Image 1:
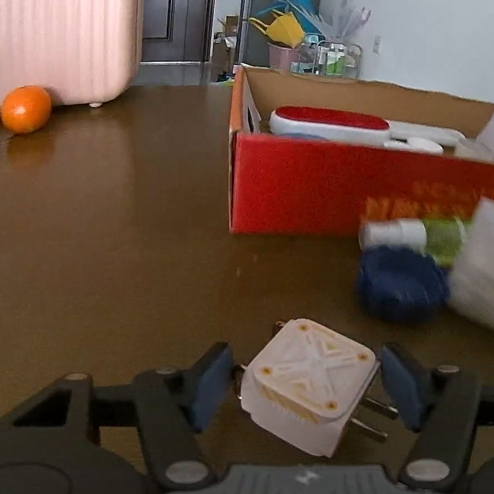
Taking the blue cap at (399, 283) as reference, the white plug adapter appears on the left side in the photo.
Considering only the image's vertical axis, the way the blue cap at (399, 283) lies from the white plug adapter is up.
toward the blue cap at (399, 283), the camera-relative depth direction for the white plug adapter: farther
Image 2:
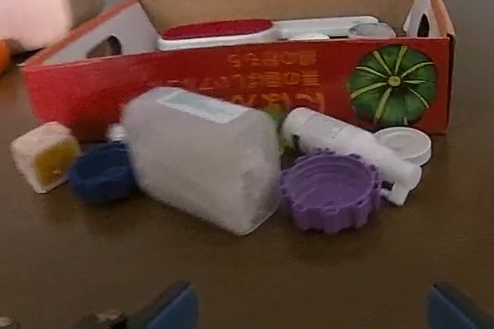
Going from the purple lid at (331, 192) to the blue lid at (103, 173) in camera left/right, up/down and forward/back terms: 5.8in left, 0.4in up and 1.9in forward.
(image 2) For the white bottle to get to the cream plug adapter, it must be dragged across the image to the left.
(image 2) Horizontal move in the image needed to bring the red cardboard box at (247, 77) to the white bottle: right.
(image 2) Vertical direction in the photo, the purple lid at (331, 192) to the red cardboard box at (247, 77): up.
